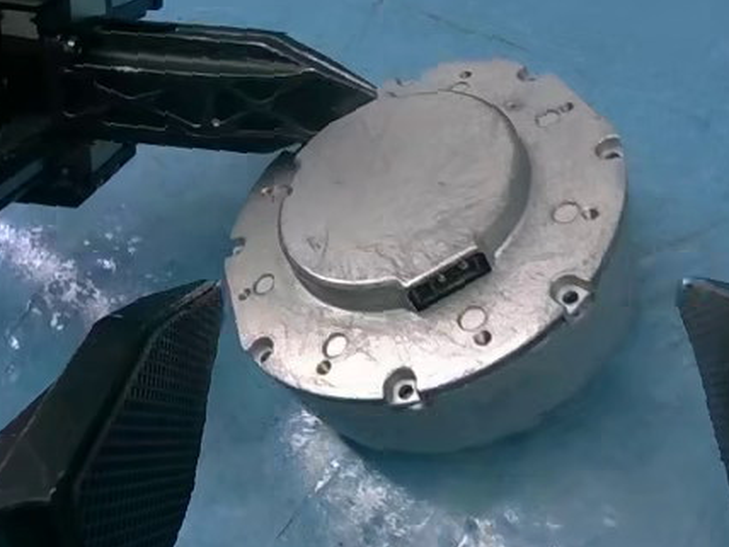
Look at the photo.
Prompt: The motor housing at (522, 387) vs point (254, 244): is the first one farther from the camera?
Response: no

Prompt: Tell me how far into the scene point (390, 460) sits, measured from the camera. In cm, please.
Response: Close to 15.9 cm.

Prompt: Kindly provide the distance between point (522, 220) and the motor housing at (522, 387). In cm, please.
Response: Roughly 3.2 cm in a straight line.

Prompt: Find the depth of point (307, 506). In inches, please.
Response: Roughly 6.3 in from the viewpoint.

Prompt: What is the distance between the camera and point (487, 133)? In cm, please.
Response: Depth: 13.9 cm.

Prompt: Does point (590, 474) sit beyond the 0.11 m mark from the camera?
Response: yes

